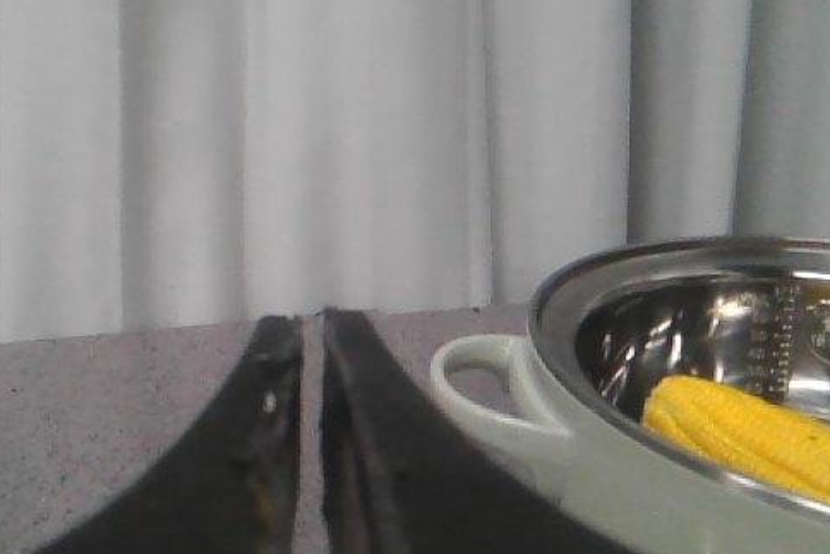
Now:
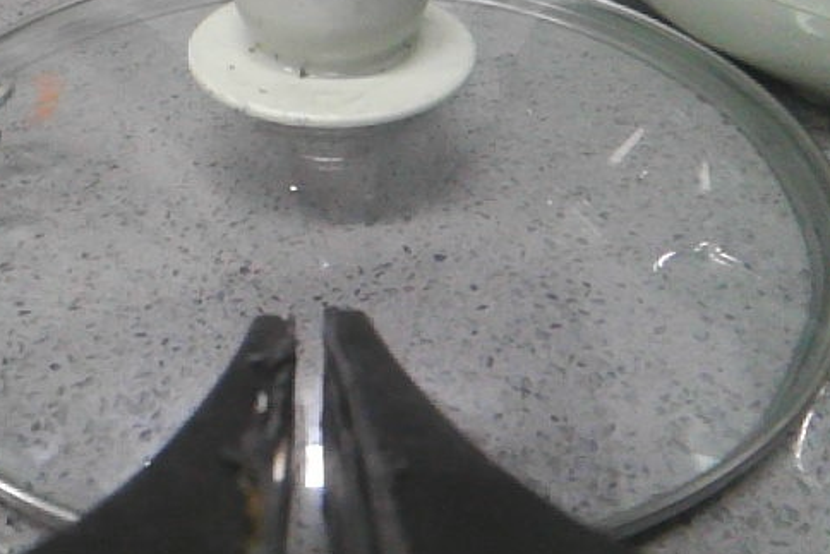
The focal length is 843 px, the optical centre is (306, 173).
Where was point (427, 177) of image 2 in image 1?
out of view
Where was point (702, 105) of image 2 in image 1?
out of view
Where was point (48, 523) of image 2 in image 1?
out of view
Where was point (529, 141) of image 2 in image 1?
out of view
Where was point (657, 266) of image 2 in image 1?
out of view
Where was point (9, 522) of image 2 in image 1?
out of view
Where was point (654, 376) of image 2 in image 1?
out of view
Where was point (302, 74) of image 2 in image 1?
out of view
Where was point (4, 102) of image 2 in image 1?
out of view
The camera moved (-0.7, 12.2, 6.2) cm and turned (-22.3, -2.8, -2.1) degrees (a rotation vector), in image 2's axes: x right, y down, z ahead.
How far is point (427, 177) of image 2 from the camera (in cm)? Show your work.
In image 1: out of view, so can't triangulate
Depth by eye ≈ 22.3 cm
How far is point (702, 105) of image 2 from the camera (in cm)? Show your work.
In image 1: out of view, so can't triangulate
Depth by eye ≈ 25.0 cm
